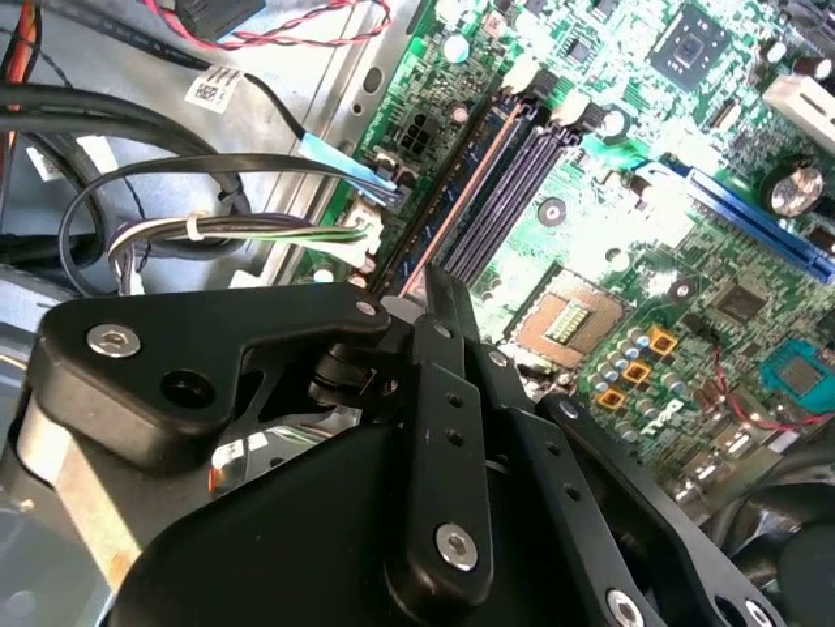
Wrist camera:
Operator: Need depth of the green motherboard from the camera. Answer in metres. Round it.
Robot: 0.23
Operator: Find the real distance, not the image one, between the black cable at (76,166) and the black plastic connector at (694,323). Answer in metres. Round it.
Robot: 0.25
